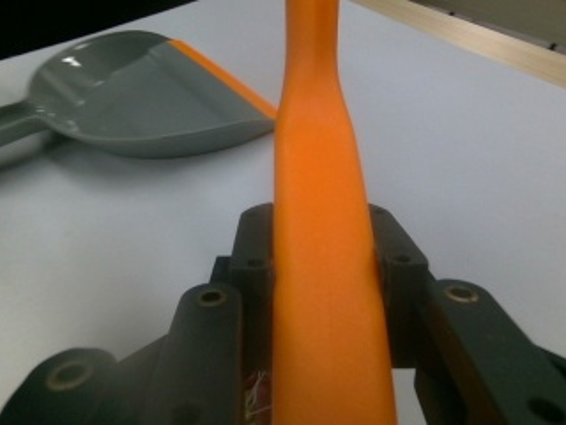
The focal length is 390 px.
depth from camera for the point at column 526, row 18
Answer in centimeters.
approx. 120.7 centimeters
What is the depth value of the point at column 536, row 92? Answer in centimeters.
approx. 30.5 centimeters
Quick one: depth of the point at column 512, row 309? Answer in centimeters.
approx. 18.7 centimeters
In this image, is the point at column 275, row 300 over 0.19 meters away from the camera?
no
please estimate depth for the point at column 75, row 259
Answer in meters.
approx. 0.212 meters
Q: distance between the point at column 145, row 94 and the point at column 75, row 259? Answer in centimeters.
approx. 16.3 centimeters
